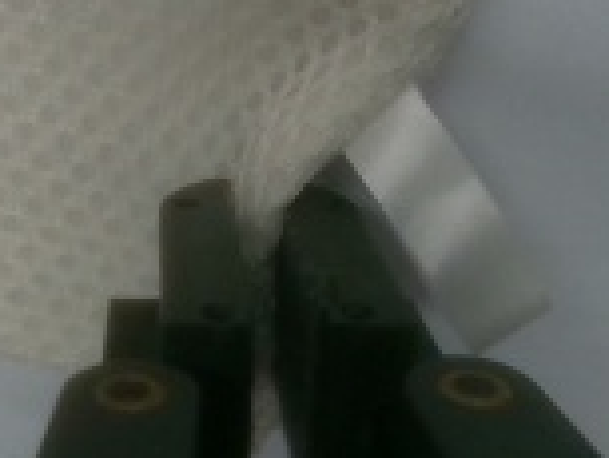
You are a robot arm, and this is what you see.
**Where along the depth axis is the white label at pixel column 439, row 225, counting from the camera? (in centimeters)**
9.5 centimeters

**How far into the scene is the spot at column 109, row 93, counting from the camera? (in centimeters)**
9.4 centimeters

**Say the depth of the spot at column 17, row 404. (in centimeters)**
12.8 centimeters

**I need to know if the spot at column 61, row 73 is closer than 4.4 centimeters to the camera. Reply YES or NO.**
NO

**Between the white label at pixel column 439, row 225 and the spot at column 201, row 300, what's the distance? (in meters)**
0.029 meters

